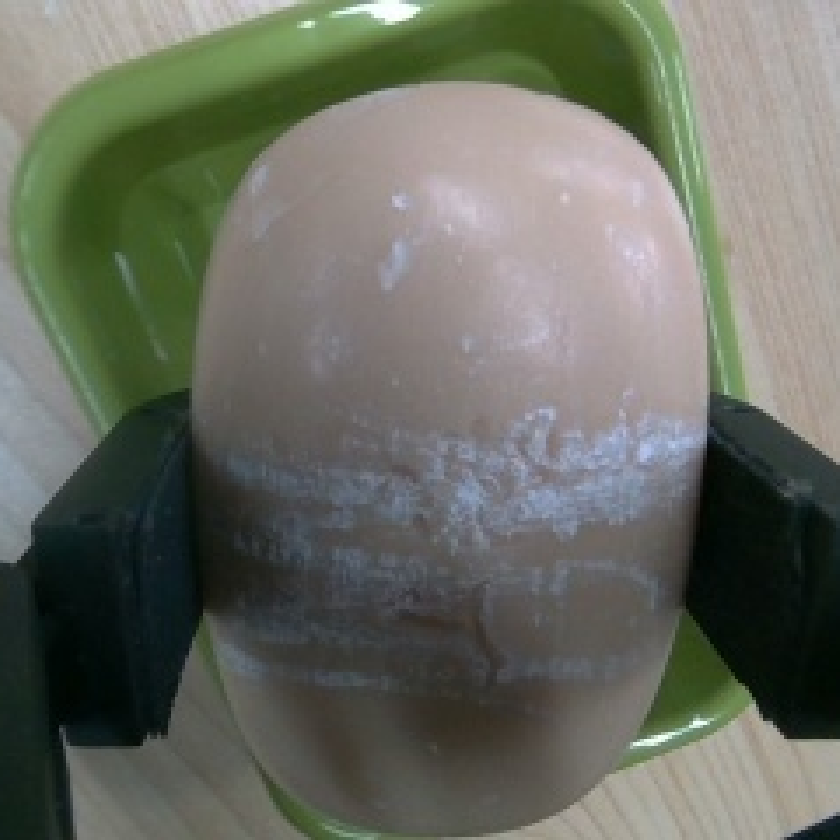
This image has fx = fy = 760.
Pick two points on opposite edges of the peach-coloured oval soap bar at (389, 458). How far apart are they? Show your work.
True size ≈ 5.6 cm
Endpoints: (197, 458), (701, 458)
Size in the image = 701 − 197 = 504 px
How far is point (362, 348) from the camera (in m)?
0.073
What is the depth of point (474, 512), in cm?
7.5
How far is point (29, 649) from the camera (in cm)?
6.1
